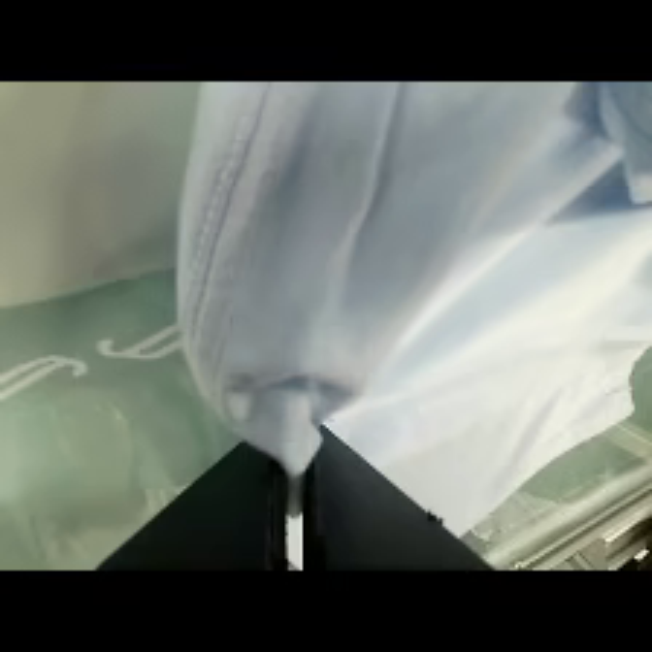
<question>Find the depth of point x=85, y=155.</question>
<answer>~12.2 cm</answer>
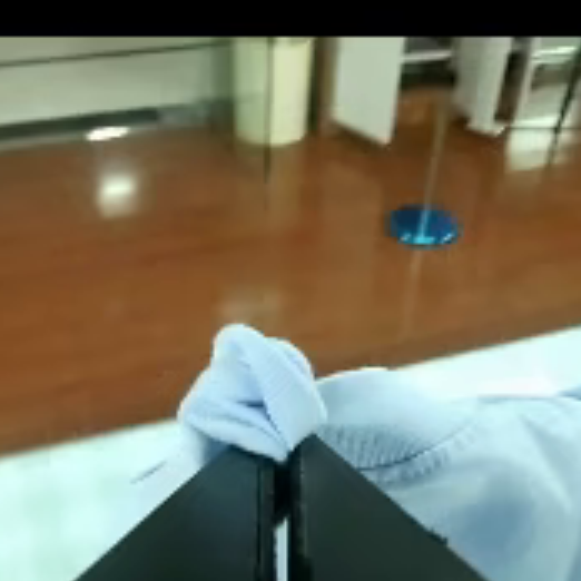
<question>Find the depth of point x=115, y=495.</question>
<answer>~86.9 cm</answer>
